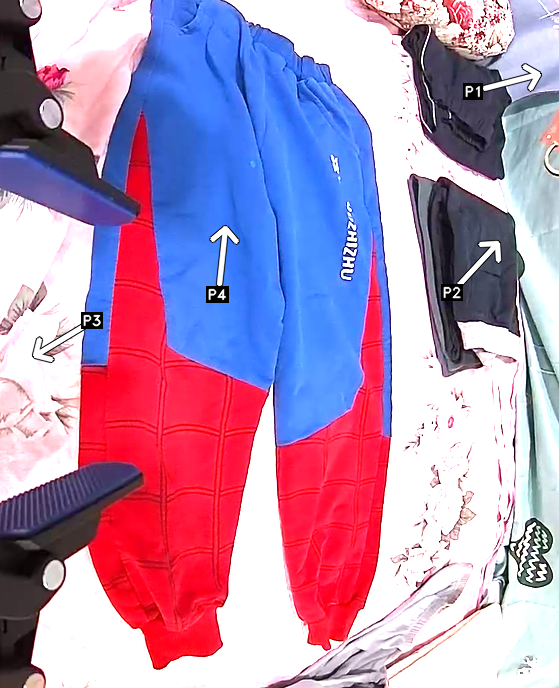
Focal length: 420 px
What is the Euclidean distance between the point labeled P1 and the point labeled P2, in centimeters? 43.0
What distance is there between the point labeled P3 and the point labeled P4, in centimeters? 17.3
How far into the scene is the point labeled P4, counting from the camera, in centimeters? 31.8
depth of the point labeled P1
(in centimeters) 55.8
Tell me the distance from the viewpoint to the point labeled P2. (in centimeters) 51.2
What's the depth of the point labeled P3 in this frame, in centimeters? 22.2
